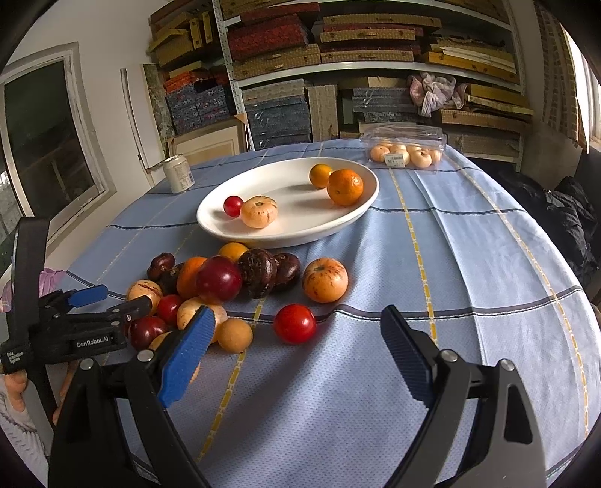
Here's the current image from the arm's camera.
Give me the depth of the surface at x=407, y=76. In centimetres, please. 102.4cm
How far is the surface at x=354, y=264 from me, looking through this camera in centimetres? 22.0cm
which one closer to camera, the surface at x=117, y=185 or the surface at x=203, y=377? The surface at x=203, y=377
